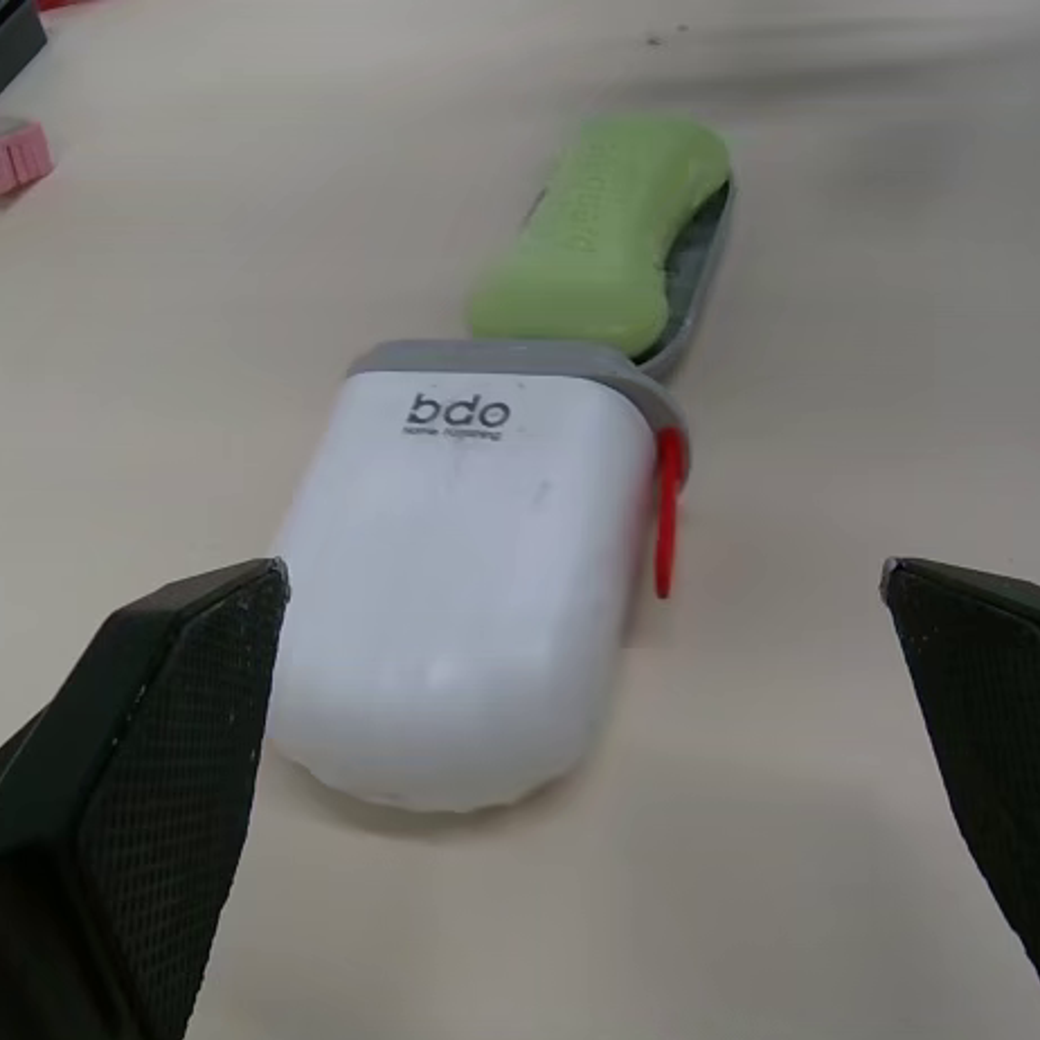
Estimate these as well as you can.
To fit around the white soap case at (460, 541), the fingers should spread 65 mm.
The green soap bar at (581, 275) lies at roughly 204 mm from the camera.
